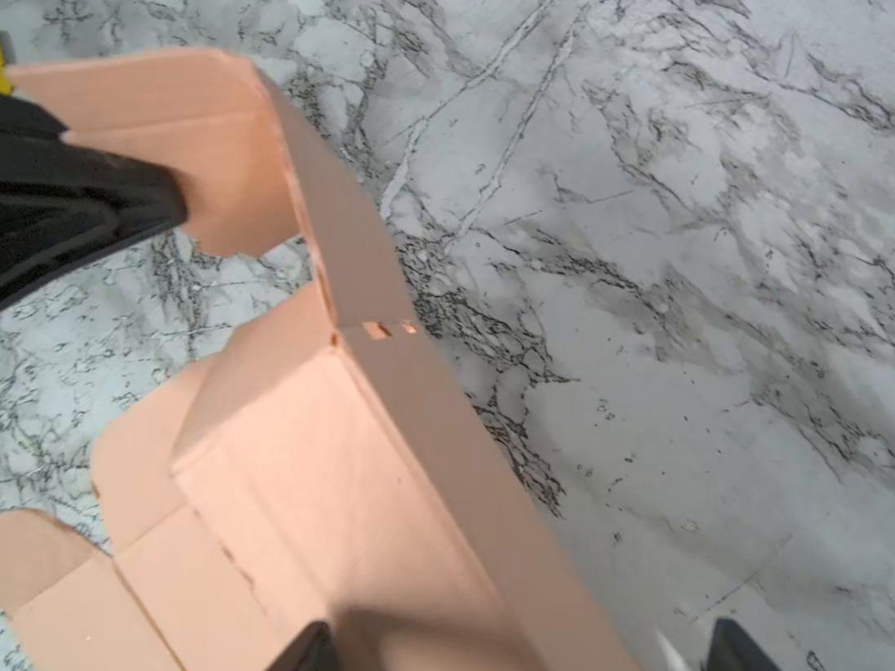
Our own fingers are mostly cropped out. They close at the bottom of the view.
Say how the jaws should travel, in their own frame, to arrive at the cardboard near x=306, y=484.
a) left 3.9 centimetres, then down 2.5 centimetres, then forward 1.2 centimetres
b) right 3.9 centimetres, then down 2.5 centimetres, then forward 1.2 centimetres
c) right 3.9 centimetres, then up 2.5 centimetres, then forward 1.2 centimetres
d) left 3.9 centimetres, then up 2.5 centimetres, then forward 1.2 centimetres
d) left 3.9 centimetres, then up 2.5 centimetres, then forward 1.2 centimetres
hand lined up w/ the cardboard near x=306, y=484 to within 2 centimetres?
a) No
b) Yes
a) No
